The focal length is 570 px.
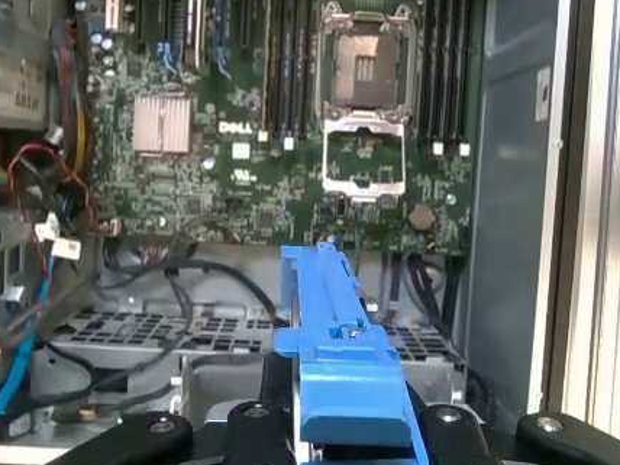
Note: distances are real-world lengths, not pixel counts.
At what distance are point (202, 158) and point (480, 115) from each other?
22.4cm

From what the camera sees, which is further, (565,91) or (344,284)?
(565,91)

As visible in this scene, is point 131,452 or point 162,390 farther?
point 162,390

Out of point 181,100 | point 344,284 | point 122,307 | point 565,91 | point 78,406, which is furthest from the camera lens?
point 122,307

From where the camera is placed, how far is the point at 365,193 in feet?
1.39

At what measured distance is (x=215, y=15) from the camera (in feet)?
1.40

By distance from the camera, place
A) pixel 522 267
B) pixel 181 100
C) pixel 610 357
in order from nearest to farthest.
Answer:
pixel 522 267
pixel 181 100
pixel 610 357

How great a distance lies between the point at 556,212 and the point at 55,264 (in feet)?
1.10

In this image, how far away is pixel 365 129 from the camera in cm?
45.0

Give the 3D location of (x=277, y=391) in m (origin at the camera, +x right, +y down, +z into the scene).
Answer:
(-0.007, 0.032, 0.118)

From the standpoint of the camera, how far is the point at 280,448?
0.305ft

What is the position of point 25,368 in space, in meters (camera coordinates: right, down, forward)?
(-0.182, 0.087, 0.359)

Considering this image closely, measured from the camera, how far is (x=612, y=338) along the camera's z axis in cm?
50.6

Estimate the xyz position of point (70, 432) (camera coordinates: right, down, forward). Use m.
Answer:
(-0.154, 0.128, 0.365)

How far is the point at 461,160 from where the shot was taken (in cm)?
45.8

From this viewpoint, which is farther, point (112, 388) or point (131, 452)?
point (112, 388)

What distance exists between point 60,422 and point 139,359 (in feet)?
0.21

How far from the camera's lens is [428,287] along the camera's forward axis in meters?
0.48

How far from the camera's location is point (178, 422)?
101 mm

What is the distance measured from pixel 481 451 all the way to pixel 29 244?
14.77 inches

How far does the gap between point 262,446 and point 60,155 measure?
0.34 meters

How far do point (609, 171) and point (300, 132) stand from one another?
0.27 m

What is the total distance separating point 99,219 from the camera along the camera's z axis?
0.45m
